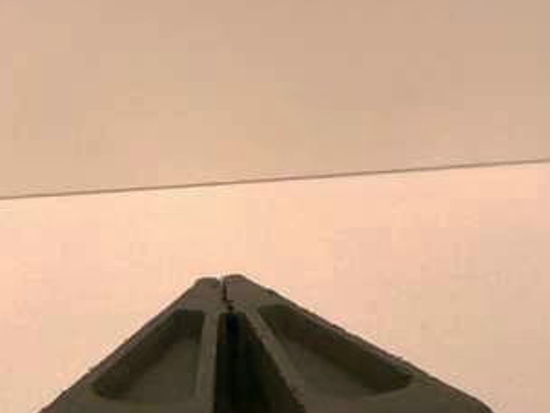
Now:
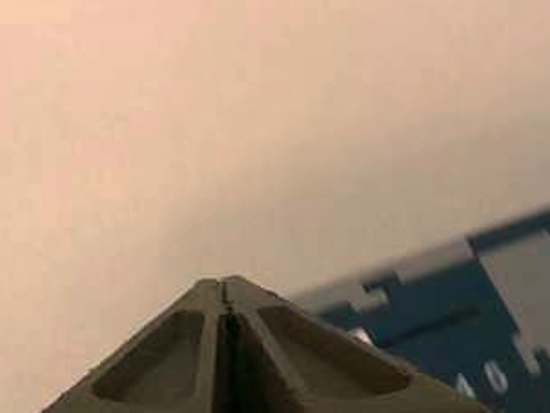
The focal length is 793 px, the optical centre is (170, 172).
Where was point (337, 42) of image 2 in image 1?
[493, 362]
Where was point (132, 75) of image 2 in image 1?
hidden
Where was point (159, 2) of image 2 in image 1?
[331, 303]
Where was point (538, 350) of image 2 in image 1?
out of view
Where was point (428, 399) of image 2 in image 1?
on the gripper
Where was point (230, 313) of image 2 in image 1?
on the gripper
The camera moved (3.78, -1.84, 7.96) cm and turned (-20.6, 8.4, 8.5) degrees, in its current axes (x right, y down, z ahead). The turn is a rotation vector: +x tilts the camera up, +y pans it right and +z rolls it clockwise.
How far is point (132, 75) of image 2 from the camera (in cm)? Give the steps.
In image 1: hidden, so can't triangulate
Depth ≈ 49.9 cm
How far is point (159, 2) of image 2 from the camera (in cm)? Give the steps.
In image 1: (331, 303)
Lens distortion: small
With the camera's turn undone = (331, 303) rotated by (20.6, -8.4, -8.5) degrees = (209, -1)
Shift in x = 209 - 159 = 50 px
Pixels from centre = 209 - 170 = 39 px
Depth = (focal length × move right - pixels from centre × move ahead) / shift = (793 × 3.78 - 39 × 7.96) / 50 = (2997.54 - 310.44) / 50 = 2687.1 / 50 = 53.7 cm
